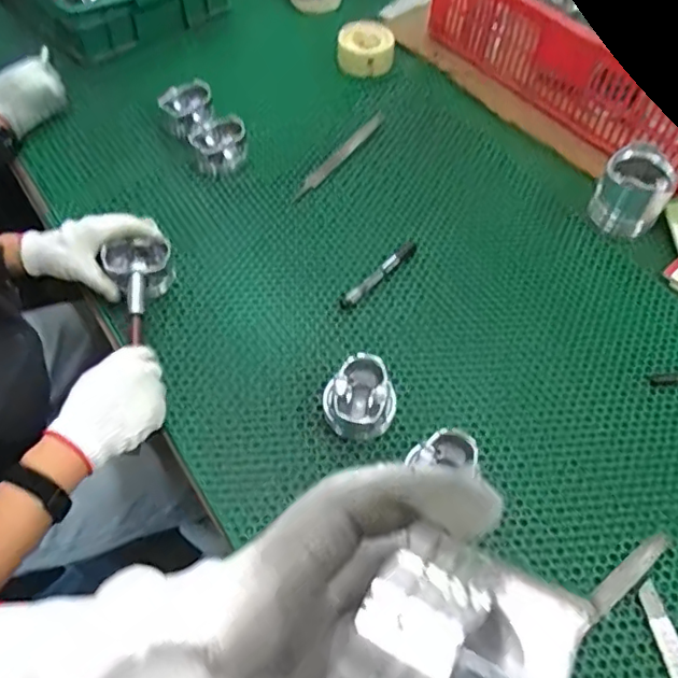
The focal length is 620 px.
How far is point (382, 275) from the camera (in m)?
0.800
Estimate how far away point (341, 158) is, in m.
0.938
